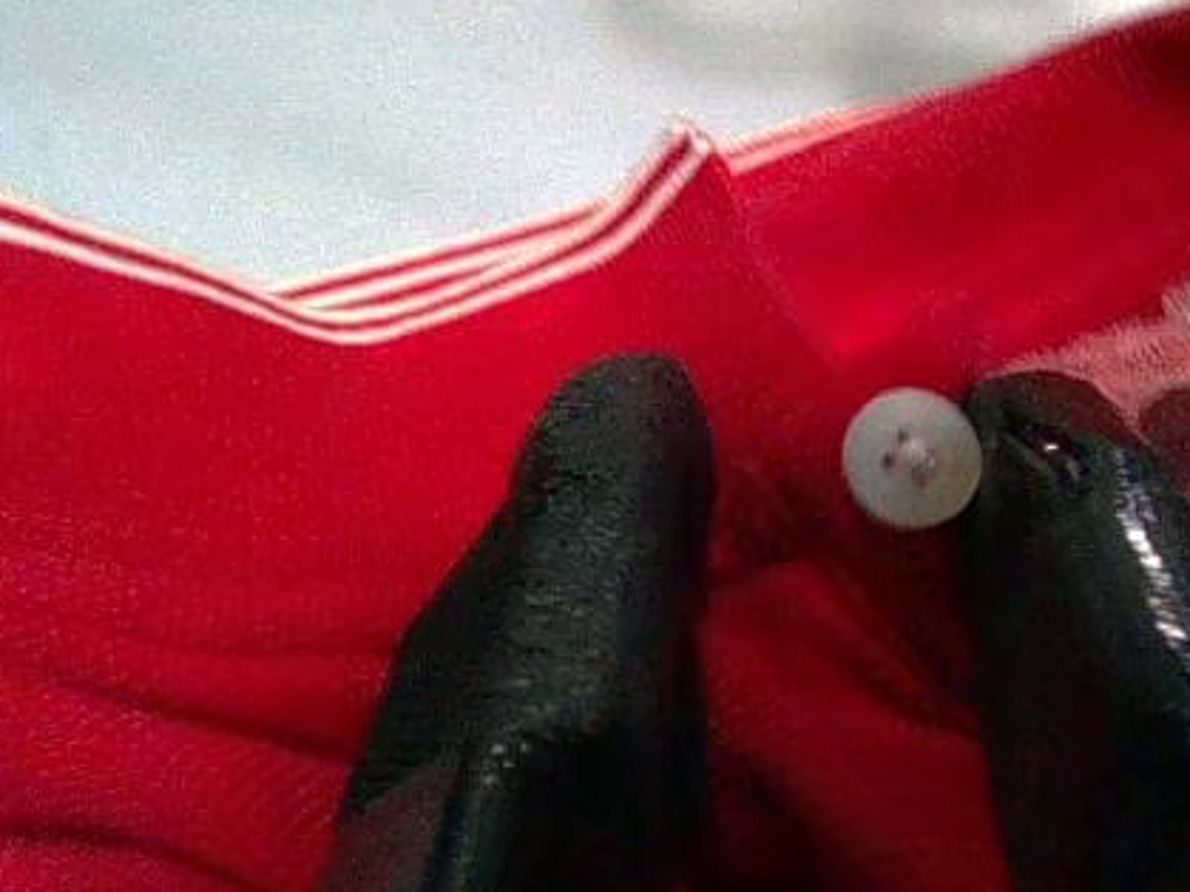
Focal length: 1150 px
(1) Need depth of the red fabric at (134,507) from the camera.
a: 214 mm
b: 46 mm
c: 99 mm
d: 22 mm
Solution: c
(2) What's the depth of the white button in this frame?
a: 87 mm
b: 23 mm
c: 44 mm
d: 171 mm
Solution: a
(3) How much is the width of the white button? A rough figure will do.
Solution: 10 mm.
